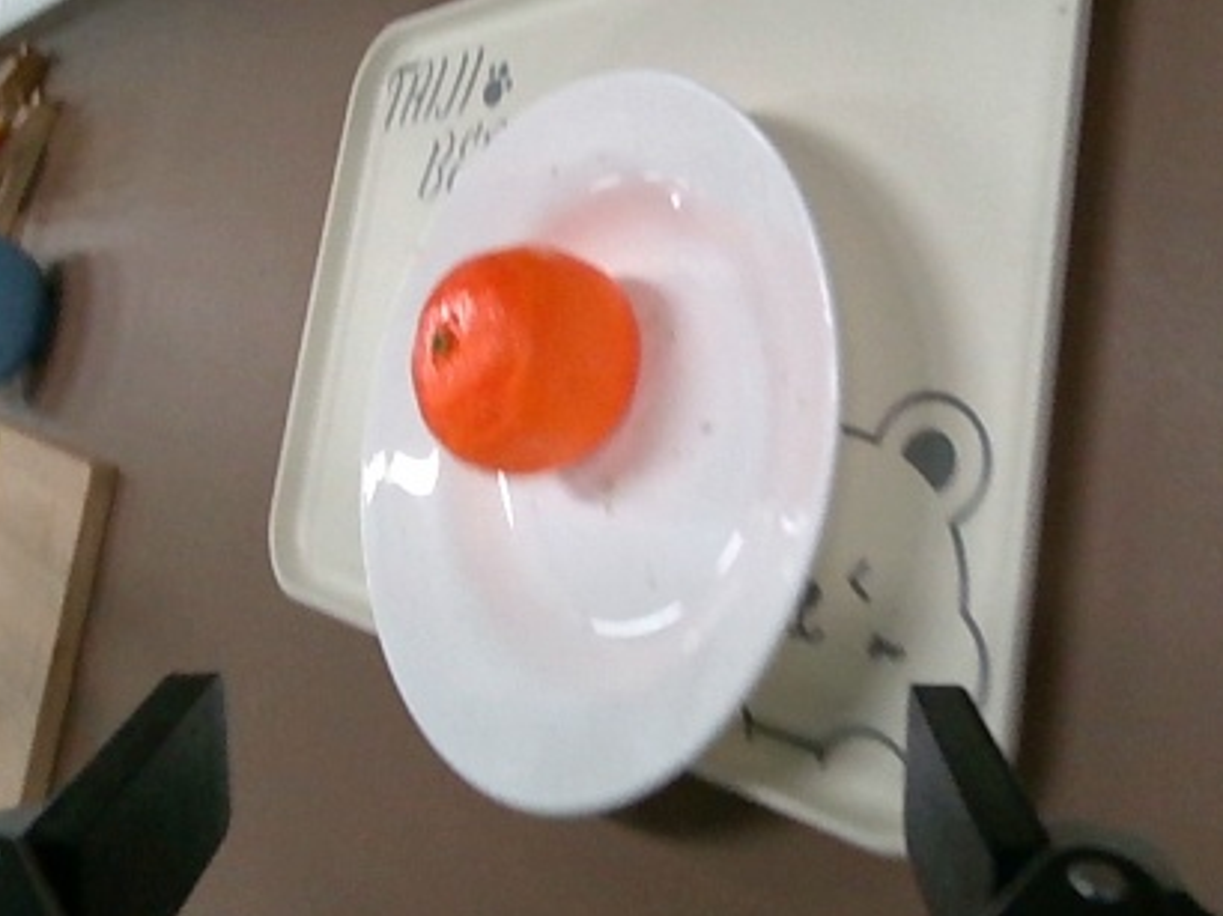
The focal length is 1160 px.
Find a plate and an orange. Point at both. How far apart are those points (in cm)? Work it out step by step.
Plate: at (580, 619), depth ≈ 37.1 cm
Orange: at (529, 329), depth ≈ 34.3 cm
Offset across the image ≈ 9.5 cm
Depth offset = 37.1 − 34.3 = 2.8 cm
Straight-line distance = √(offset across the image² + depth offset²) = √(9.5² + 2.8²) = 9.9 cm
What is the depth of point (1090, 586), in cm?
26.5
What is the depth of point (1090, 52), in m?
0.29
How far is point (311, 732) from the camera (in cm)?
49.6
